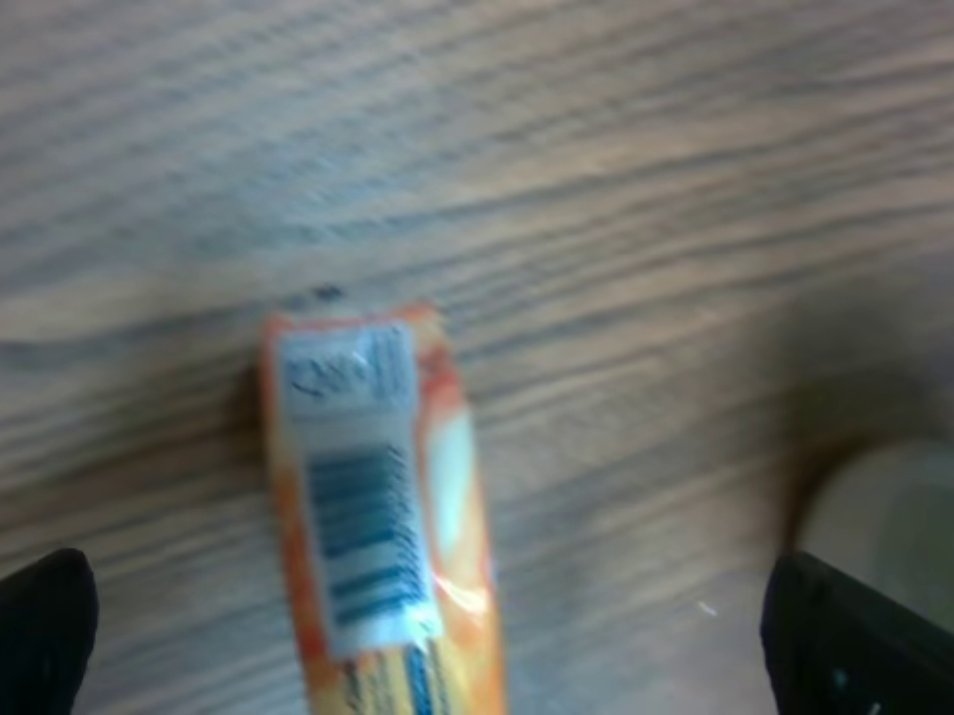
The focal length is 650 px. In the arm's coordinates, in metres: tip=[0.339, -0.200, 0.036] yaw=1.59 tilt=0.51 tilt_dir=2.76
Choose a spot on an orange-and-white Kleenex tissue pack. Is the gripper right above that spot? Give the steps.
Orange-and-white Kleenex tissue pack: at (368, 420)
Going straight down, the gripper lands at: (414, 587)
Offset right in the image ≈ -0.008 m
Offset up in the image ≈ 0.026 m
Image right, in the arm's axes = (cos(yaw), sin(yaw)) = (cos(1.59), sin(1.59)) = (-0.019, 1.000)
Image up, in the arm's axes = (-sin(yaw), cos(yaw)) = (-1.000, -0.019)
Move = offset right × image right + offset up × image up = -0.008 × (-0.019, 1.000) + 0.026 × (-1.000, -0.019) = (-0.026, -0.008) m
New position = tip + move = (0.339, -0.200) + (-0.026, -0.008) = (0.313, -0.208) m
Distance to move = √((-0.026)² + (-0.008)²) = 0.027 m
Lined up (within 0.02 m)? 0.027 ≥ 0.02, so no
